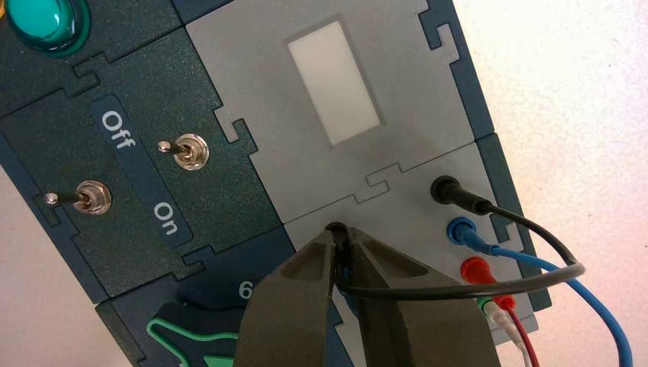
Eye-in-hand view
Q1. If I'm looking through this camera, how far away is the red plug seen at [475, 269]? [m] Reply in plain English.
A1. In camera coordinates, the red plug seen at [475, 269] has a depth of 0.159 m.

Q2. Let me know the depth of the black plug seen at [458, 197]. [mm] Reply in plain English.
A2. The black plug seen at [458, 197] is at a depth of 135 mm.

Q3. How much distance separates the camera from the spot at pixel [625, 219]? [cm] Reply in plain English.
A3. Relative to the camera, the spot at pixel [625, 219] sits at a depth of 24.7 cm.

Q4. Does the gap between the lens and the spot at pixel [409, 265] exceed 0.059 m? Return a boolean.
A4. true

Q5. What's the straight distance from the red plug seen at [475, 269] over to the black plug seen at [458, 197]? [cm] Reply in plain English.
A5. As the crow flies, the red plug seen at [475, 269] to the black plug seen at [458, 197] is 4.8 cm.

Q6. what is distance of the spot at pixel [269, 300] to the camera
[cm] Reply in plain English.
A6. Seen from the camera, the spot at pixel [269, 300] lies at a depth of 7.6 cm.

